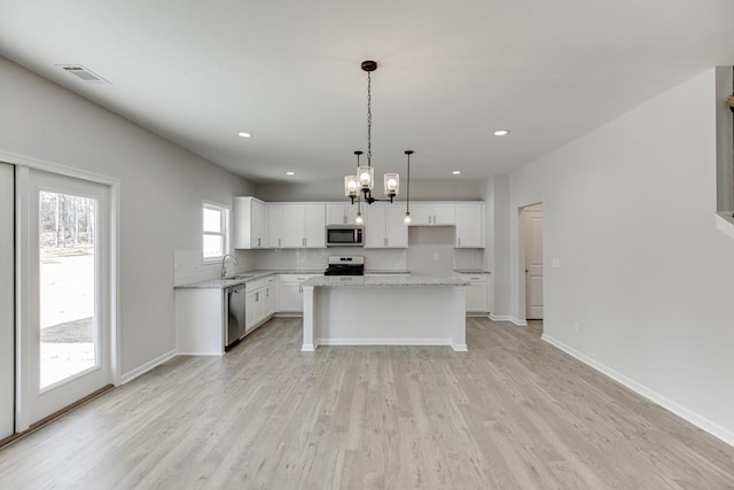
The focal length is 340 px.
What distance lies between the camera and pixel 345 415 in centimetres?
279

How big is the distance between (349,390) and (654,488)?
2237mm

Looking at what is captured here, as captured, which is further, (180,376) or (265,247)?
(265,247)

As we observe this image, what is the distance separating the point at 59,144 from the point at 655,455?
4929 mm

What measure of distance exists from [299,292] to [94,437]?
413 centimetres

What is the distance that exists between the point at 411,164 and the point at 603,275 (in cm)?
306

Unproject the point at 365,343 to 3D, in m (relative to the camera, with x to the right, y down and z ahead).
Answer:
(-0.02, 1.36, 4.76)

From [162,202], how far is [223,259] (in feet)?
5.74

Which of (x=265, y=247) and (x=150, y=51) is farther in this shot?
(x=265, y=247)

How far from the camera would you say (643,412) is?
282cm

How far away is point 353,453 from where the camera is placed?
2281 mm

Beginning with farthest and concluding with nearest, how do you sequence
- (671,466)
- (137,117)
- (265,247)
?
(265,247)
(137,117)
(671,466)

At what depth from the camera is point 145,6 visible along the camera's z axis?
1.84 metres

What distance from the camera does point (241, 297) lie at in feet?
16.2

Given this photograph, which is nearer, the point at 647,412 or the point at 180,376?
the point at 647,412

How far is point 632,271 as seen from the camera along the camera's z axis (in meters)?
3.29

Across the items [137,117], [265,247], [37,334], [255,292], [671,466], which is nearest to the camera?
[671,466]

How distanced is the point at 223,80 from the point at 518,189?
16.0ft

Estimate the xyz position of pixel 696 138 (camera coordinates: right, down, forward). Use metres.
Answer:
(2.56, -0.83, 2.67)

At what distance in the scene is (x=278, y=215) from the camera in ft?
22.2

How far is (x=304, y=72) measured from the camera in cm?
257

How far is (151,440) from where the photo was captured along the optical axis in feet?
8.03

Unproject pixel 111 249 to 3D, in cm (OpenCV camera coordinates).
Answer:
(-246, 4, 331)
